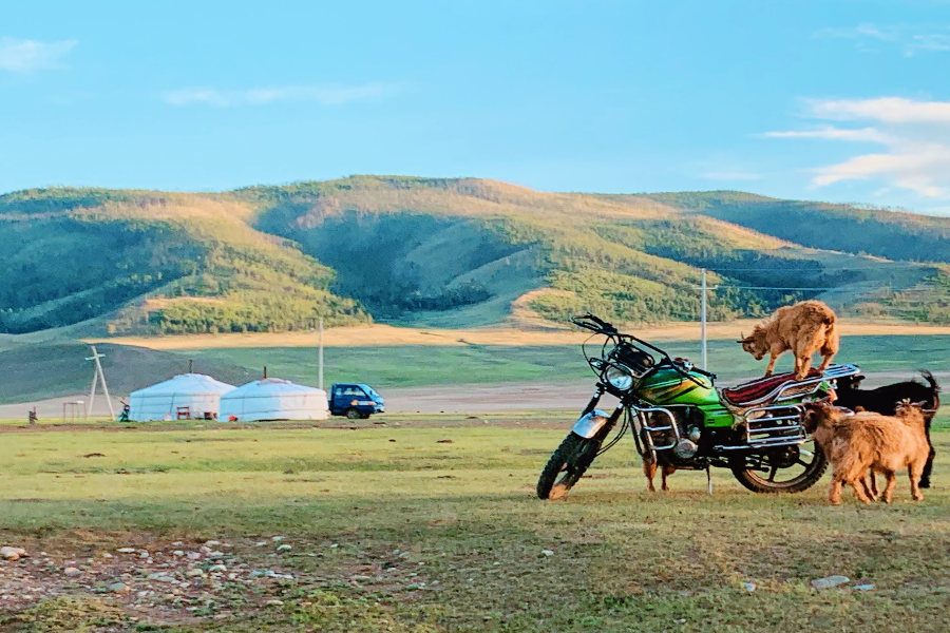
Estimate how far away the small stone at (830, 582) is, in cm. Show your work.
Endpoints: (811, 586), (848, 577)
True size ≈ 23.1 cm
Size in the image = √((848 - 811)² + (586 - 577)²) = 38 px
Focal length ≈ 1330 px
Depth = focal length × true size / size in the image = 1330 × 23.1 / 38 = 808.5 cm
